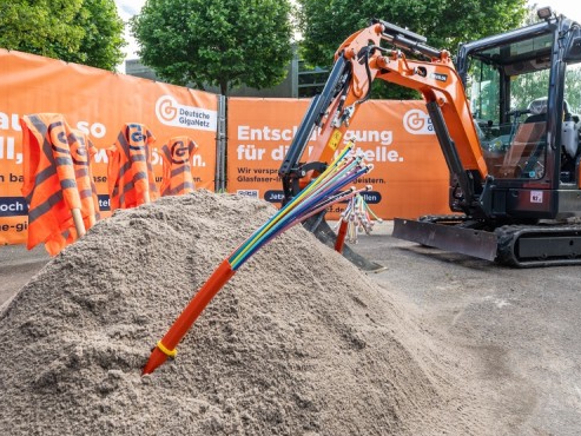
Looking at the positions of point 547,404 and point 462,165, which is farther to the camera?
point 462,165

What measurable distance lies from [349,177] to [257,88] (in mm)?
18410

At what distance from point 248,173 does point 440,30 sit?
9.18 m

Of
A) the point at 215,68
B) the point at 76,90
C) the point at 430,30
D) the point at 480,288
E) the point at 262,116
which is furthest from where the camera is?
the point at 215,68

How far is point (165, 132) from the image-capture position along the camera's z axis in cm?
733

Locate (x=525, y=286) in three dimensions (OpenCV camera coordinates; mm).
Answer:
(2396, 702, 4766)

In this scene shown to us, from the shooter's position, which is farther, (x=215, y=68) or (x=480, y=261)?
(x=215, y=68)

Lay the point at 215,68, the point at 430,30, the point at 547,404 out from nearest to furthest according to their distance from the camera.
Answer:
the point at 547,404 < the point at 430,30 < the point at 215,68

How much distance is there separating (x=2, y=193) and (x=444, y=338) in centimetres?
531

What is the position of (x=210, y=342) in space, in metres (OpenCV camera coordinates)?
(-0.28, 0.43, 1.52)

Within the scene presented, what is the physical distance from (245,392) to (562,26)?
623cm

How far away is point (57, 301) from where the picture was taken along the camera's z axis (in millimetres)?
1447

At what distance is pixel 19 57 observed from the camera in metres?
5.40

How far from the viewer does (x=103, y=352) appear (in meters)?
1.33

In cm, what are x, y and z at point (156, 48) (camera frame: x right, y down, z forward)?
(-552, -693, 1732)

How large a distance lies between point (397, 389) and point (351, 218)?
99cm

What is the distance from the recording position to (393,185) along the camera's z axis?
9.28 meters

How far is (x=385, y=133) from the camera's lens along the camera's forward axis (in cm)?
922

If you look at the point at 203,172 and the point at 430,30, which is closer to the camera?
the point at 203,172

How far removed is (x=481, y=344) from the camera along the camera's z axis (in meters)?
3.03

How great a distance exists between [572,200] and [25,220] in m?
7.02

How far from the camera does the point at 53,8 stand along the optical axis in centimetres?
1236

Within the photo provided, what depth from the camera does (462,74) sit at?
6837mm
